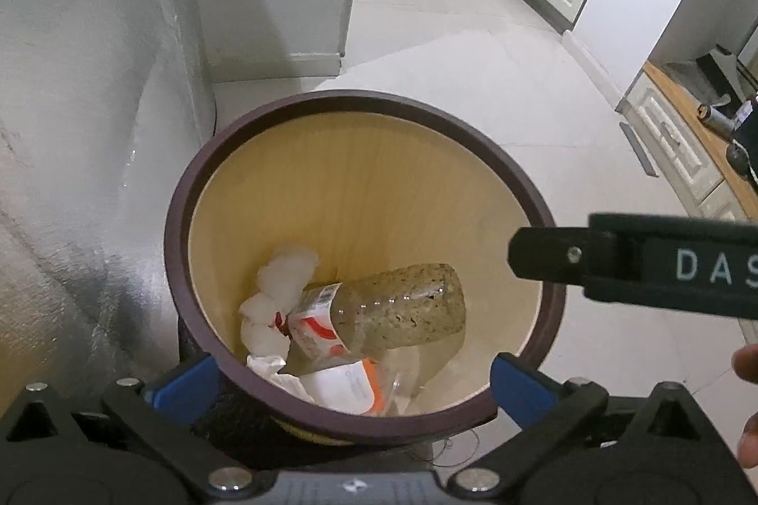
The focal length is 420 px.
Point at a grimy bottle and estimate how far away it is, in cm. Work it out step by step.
Position in the image: (415, 304)
Endpoints: (291, 335), (463, 295)
Span in pixels = √((463 − 291)² + (335 − 295)²) = 177 px
True span ≈ 16.2 cm
Depth = focal length × true span / span in pixels = 420 × 16.2 / 177 = 38.4 cm
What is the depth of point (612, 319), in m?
0.847
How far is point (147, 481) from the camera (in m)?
0.055
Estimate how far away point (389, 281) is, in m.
0.370
